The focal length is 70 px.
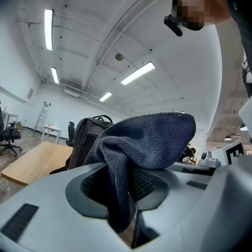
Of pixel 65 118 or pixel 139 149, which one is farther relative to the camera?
pixel 65 118

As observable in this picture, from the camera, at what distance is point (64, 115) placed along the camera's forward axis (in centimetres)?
355.1

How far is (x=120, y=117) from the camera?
19.024 feet

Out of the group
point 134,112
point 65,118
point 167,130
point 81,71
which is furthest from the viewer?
point 134,112

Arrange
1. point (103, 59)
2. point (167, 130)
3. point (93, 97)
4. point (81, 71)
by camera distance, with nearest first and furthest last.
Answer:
point (167, 130) → point (103, 59) → point (81, 71) → point (93, 97)

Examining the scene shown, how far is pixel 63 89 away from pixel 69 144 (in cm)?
382.2

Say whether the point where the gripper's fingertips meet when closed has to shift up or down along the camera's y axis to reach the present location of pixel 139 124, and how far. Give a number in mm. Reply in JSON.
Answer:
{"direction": "up", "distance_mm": 55}

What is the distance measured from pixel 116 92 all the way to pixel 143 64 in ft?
8.197

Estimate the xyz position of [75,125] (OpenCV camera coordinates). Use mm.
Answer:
(-3067, -15, 3944)

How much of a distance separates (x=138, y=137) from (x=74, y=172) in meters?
0.079

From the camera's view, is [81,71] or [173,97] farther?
[173,97]

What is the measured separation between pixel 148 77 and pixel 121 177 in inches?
143.80

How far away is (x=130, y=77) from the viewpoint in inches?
80.32

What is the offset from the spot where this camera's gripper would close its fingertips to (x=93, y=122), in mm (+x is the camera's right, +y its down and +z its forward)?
(-195, -77, 329)

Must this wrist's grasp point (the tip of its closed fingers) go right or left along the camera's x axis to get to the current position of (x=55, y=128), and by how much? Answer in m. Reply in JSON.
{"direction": "left", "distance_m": 2.414}

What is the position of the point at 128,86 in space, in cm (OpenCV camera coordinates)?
(17.9, -208.9, 373.7)

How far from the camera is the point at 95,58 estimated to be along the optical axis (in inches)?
74.31

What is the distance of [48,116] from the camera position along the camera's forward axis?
296.6 cm

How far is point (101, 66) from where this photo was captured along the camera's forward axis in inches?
97.48

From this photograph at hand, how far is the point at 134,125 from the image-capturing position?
92 mm

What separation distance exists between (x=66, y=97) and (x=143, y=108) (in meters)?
5.504

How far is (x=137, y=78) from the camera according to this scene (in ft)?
10.114

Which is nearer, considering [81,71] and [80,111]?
[81,71]

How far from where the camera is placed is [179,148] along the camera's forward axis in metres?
0.066

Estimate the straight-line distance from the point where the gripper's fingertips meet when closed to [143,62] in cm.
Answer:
306.7

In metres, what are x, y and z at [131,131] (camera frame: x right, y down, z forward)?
(0.008, 0.007, 0.093)

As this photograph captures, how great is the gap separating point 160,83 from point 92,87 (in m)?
3.805
